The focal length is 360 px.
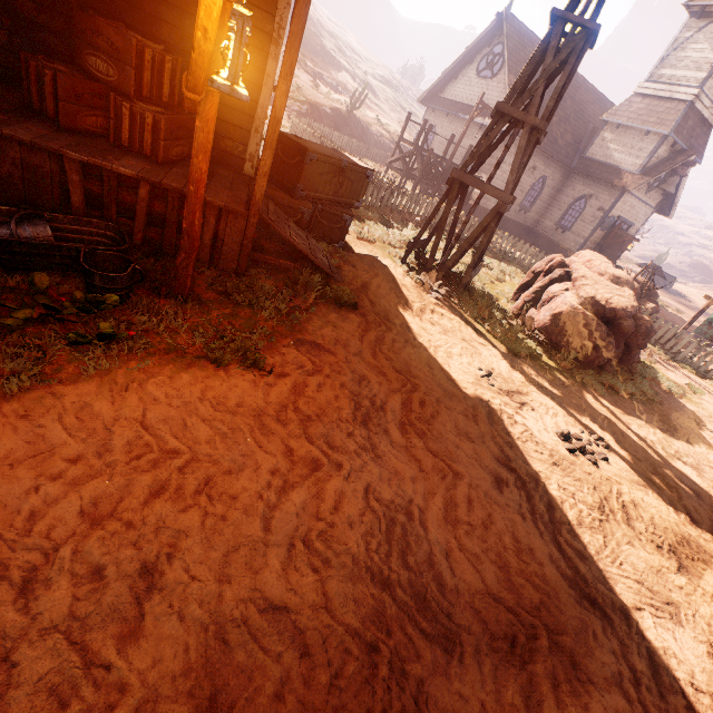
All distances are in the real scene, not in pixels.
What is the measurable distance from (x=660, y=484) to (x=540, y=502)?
9.56 ft

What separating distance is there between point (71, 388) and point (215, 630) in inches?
84.7

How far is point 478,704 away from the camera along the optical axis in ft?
7.36

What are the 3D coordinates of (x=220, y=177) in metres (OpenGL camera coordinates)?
(-2.07, 2.71, -5.41)

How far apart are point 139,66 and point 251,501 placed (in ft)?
17.0

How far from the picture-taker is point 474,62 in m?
23.4

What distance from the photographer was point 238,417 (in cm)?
331

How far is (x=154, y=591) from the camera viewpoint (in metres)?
2.08

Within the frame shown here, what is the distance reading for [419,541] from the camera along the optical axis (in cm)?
301

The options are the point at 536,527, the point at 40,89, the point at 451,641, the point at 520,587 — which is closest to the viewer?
the point at 451,641

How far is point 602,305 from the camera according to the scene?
7.87 metres

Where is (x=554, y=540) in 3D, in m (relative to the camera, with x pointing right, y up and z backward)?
(2.02, -1.88, -3.63)

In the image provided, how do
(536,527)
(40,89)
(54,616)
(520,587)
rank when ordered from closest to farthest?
(54,616)
(520,587)
(536,527)
(40,89)

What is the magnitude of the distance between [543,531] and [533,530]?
0.14 meters

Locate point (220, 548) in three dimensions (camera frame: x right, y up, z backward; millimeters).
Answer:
(-912, -1284, -2383)

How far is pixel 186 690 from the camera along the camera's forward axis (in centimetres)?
181

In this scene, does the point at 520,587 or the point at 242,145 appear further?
the point at 242,145

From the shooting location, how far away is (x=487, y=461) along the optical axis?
4.20 m

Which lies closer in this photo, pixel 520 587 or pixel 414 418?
pixel 520 587

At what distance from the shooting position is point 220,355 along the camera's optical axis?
3752 mm

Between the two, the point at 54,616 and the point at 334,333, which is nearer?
the point at 54,616

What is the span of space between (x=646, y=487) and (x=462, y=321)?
13.4 ft

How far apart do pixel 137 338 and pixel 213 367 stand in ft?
2.45
